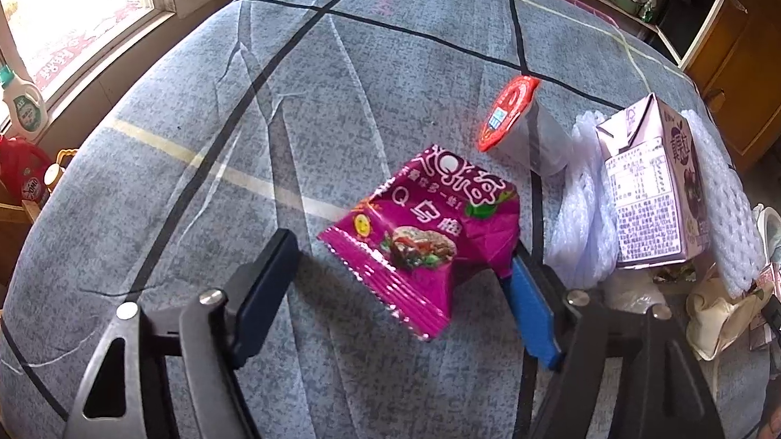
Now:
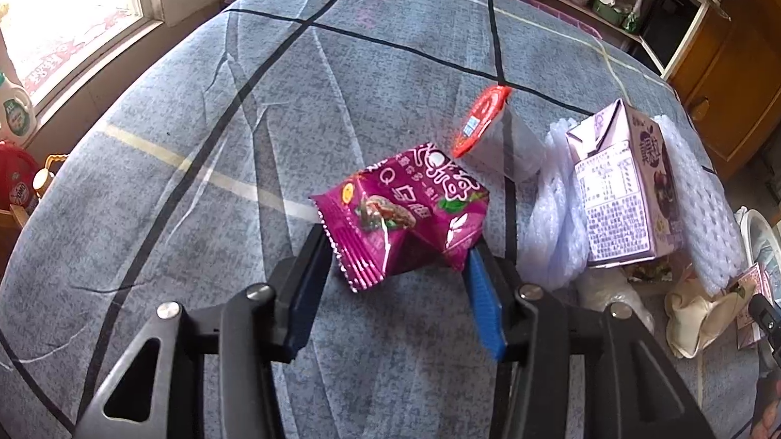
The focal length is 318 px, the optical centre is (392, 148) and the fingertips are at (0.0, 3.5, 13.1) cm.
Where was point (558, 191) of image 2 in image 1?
[587, 188]
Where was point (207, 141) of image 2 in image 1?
[220, 135]
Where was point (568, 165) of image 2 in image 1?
[596, 160]
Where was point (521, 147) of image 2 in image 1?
[547, 140]
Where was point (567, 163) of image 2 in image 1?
[596, 158]
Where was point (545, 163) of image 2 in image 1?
[573, 157]
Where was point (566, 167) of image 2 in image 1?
[594, 163]
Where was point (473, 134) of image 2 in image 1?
[501, 127]
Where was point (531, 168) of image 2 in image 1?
[559, 162]
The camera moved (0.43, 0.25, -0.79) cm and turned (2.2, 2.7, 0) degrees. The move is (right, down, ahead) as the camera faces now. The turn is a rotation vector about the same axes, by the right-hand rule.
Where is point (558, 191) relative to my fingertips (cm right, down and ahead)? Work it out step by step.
Same point in image 1: (587, 188)
Lens distortion: too large to triangulate
Depth by eye ≈ 14.0 cm
Right of the camera ≈ 8.1 cm
Down from the camera ≈ 2.1 cm
Offset = (right, down, depth) - fingertips = (8.1, 2.1, 14.0) - (0.0, 3.5, 13.1) = (8.1, -1.4, 0.9) cm
Would closing now pinch that exact spot? no
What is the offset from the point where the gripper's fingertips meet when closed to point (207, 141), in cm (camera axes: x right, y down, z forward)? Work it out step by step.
Same point in image 1: (220, 135)
Lens distortion: too large to triangulate
Depth by eye ≈ 14.9 cm
Right of the camera ≈ -9.9 cm
Down from the camera ≈ -0.4 cm
Offset = (right, down, depth) - fingertips = (-9.9, -0.4, 14.9) - (0.0, 3.5, 13.1) = (-9.9, -3.9, 1.8) cm
Would closing now pinch that exact spot? no
